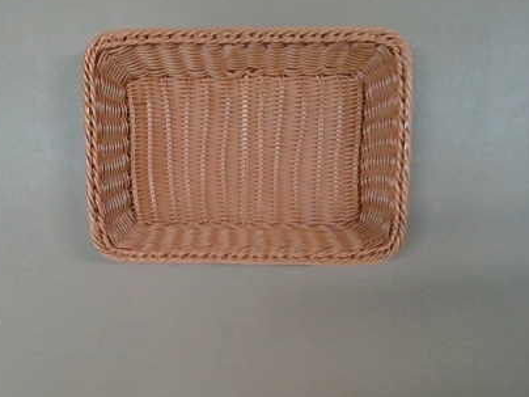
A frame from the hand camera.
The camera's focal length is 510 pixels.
Prompt: Let me know whether the brown basket exceeds 33 centimetres in width.
Response: no

Prompt: longest dimension the brown basket
(in cm)
Response: 34.4

